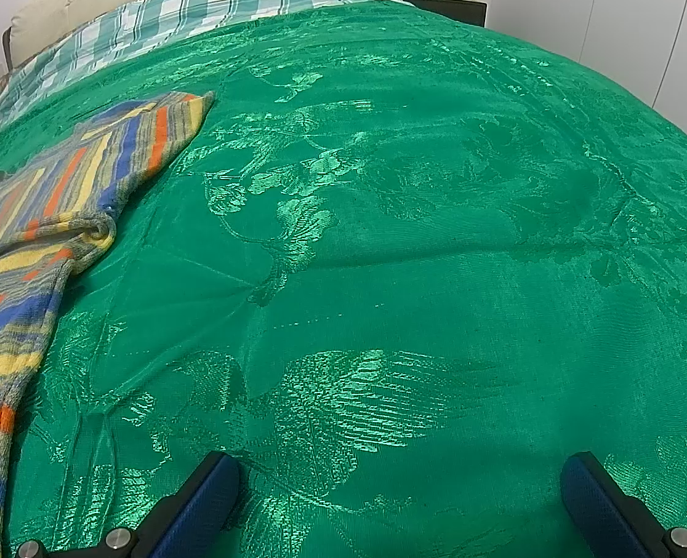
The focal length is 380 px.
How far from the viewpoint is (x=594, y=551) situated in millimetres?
55

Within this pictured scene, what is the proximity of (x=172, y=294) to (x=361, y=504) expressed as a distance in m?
0.099

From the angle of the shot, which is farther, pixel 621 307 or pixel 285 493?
pixel 621 307

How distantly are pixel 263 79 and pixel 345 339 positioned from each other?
0.869 feet

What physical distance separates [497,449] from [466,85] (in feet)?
0.805

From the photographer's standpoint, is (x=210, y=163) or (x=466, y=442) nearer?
(x=466, y=442)

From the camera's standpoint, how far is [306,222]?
0.149 m

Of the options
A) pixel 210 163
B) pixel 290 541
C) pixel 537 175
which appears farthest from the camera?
pixel 210 163

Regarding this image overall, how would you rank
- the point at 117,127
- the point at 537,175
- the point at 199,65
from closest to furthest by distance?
the point at 537,175 → the point at 117,127 → the point at 199,65

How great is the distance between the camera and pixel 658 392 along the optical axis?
8.6 cm

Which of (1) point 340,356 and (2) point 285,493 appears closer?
(2) point 285,493

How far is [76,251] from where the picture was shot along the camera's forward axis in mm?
150

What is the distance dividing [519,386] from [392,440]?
0.131 ft

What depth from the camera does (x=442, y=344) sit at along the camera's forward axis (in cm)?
10.8

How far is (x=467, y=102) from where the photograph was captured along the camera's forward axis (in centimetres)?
21.6

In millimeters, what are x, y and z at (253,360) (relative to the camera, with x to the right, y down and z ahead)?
(-28, 24, 110)

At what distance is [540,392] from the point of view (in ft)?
0.307

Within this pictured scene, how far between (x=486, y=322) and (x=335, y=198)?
8.2 cm

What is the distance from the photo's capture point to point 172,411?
0.329 ft

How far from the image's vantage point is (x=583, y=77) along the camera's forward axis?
25.3 cm

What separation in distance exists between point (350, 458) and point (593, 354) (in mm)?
82

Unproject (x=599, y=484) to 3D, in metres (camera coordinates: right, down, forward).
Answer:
(0.058, 0.046, 0.062)

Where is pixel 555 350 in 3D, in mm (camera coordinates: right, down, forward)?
(65, 21, 102)
